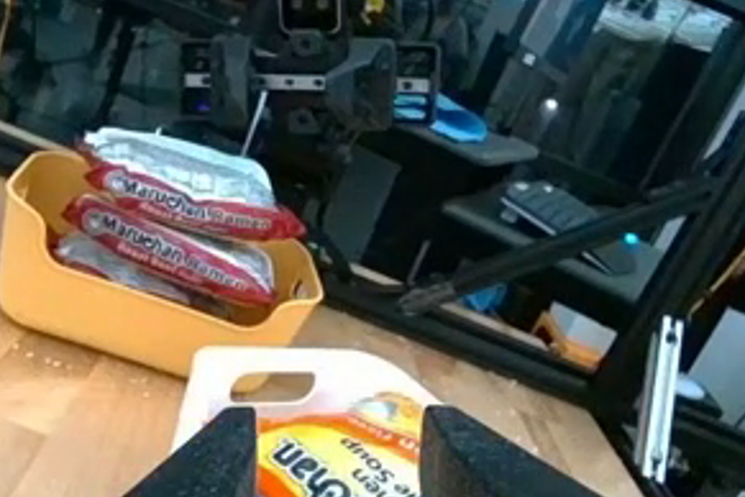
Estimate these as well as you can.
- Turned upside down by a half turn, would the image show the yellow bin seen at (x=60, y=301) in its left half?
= no
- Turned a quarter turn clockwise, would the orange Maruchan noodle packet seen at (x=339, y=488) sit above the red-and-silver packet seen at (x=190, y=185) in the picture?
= no
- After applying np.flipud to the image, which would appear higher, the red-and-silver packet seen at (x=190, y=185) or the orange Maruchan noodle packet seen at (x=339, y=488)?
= the orange Maruchan noodle packet
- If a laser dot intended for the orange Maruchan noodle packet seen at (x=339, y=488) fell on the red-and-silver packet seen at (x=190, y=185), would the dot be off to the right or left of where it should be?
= left
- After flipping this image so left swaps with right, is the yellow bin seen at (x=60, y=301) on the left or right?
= right
